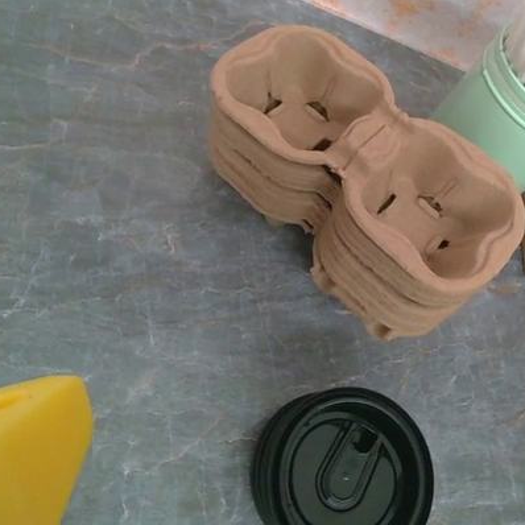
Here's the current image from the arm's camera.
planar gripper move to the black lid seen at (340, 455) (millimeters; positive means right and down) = -2, 177
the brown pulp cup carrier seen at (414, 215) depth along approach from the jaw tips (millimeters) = 244
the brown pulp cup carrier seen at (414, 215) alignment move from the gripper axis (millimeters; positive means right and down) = 46, 84
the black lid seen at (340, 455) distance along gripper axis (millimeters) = 130
